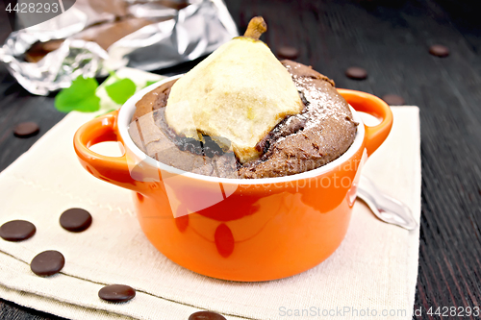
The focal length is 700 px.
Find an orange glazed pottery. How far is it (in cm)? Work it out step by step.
Location: (239, 205)
Opposite edges: (80, 161), (351, 208)
Apparent size = sqrt((351 - 80)^2 + (208 - 161)^2) = 275 px
True size: about 11.3 cm
Distance from the camera = focal length * true size / apparent size = 700 * 11.3 / 275 = 28.8 cm
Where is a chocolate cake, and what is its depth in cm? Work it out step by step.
Location: (275, 147)
Opposite edges: (137, 143), (356, 126)
Apparent size = sqrt((356 - 137)^2 + (143 - 126)^2) = 220 px
True size: about 9.0 cm
Distance from the camera = focal length * true size / apparent size = 700 * 9.0 / 220 = 28.6 cm
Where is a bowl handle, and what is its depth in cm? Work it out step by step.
Location: (101, 161)
Opposite edges: (88, 122), (134, 190)
Apparent size = sqrt((134 - 88)^2 + (190 - 122)^2) = 82 px
True size: about 3.4 cm
Distance from the camera = focal length * true size / apparent size = 700 * 3.4 / 82 = 29.0 cm
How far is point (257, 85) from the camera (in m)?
0.284
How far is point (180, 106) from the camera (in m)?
0.290
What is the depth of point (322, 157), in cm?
27.9
